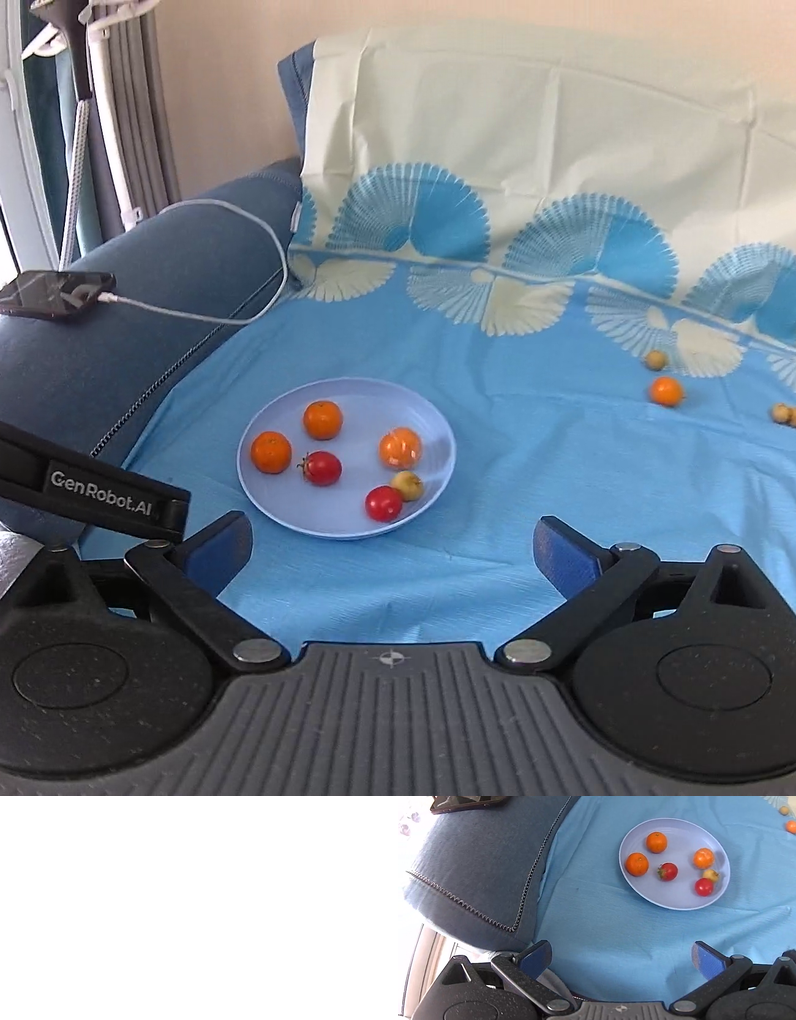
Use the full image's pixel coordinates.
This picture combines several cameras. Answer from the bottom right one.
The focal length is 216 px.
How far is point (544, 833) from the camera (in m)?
0.348
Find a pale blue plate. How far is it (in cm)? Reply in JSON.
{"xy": [687, 902], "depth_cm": 33.0}
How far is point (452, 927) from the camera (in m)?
0.186
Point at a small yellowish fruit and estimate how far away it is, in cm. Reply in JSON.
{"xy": [710, 874], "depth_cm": 33.7}
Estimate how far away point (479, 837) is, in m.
0.228
